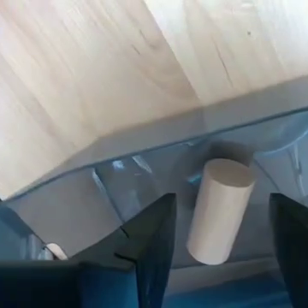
Based on this photo, what's the distance between point (96, 104) and the pale cylinder at (219, 210) (m)? A rough figure will do.
~0.10 m
Is the pale cylinder at (219, 210) less than 0.3 m away from where the picture was taken?
yes
What depth does the camera see point (55, 56) at (m)? A rough figure will do.
~0.17 m
Depth check: which is nearer the camera, point (228, 37) or point (96, 104)?
point (228, 37)
Would point (22, 138) be more than 0.32 m from the camera in this shot?
no
